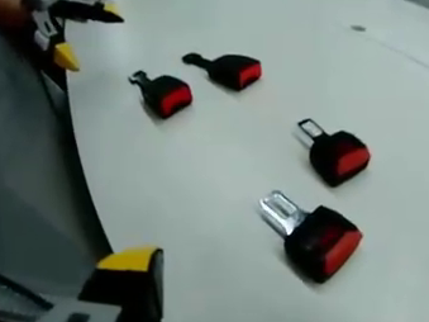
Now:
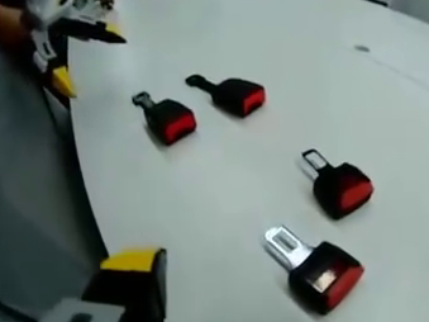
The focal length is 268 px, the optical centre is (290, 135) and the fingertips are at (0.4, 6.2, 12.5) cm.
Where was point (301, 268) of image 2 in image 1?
[297, 234]
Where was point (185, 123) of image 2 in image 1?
[181, 96]
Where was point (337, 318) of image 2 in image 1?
[335, 286]
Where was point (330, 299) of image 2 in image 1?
[328, 266]
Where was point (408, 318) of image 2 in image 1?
[409, 289]
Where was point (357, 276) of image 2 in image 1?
[355, 242]
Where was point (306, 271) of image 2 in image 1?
[302, 237]
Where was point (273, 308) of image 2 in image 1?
[269, 278]
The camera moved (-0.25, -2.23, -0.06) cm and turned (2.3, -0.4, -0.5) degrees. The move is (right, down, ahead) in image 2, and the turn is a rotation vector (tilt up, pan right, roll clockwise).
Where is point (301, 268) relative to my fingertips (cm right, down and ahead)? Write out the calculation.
In image 1: (297, 234)
Lens distortion: too large to triangulate
Depth by eye ≈ 19.4 cm
Right of the camera ≈ 0.9 cm
Down from the camera ≈ 10.5 cm
Offset = (right, down, depth) - fingertips = (0.9, 10.5, 19.4) - (0.4, 6.2, 12.5) = (0.5, 4.3, 6.9) cm
Between the fingers? no
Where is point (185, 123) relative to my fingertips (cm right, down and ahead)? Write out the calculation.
In image 1: (181, 96)
Lens distortion: too large to triangulate
Depth by eye ≈ 31.6 cm
Right of the camera ≈ -13.1 cm
Down from the camera ≈ -1.5 cm
Offset = (right, down, depth) - fingertips = (-13.1, -1.5, 31.6) - (0.4, 6.2, 12.5) = (-13.5, -7.7, 19.1) cm
Between the fingers? no
